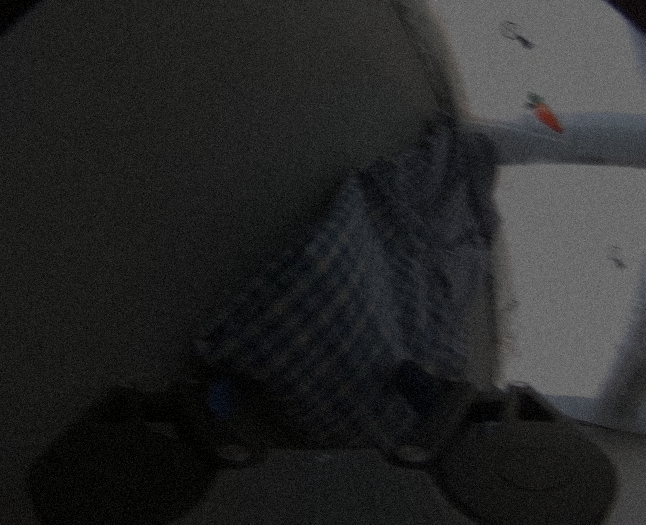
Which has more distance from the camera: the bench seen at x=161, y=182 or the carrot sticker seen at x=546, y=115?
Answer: the carrot sticker
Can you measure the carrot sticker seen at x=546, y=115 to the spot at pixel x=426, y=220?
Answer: 30.7cm
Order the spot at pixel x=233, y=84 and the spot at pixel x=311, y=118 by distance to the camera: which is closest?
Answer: the spot at pixel x=233, y=84
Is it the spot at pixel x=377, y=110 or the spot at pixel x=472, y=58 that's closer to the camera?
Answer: the spot at pixel x=377, y=110
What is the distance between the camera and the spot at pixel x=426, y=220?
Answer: 26.6cm
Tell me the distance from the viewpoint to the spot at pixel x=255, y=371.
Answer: 12.5cm
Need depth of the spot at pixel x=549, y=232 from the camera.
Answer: 42.9cm
